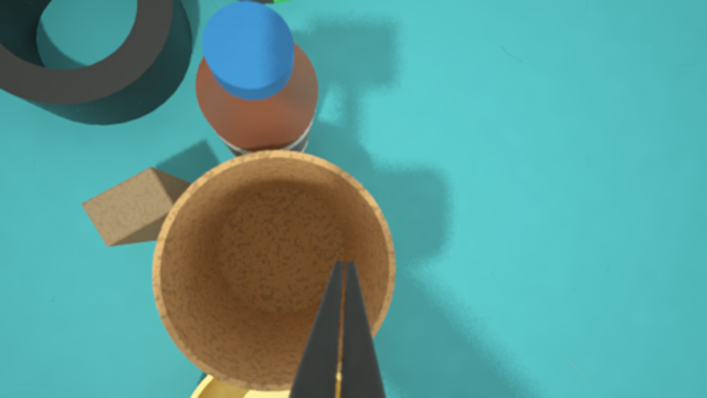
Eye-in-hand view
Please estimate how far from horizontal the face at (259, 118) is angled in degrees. 65
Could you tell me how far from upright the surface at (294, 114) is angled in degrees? 25
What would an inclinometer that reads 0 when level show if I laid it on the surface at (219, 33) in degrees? 0
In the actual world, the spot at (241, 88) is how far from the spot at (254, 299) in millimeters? 170
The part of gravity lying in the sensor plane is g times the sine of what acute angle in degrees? 10
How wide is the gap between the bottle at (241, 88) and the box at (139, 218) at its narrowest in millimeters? 33
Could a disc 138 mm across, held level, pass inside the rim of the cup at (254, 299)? Nope
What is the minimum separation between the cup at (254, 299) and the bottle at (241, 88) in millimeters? 5
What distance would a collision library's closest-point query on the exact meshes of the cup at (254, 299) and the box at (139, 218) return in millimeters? 7
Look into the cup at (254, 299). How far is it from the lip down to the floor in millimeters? 114
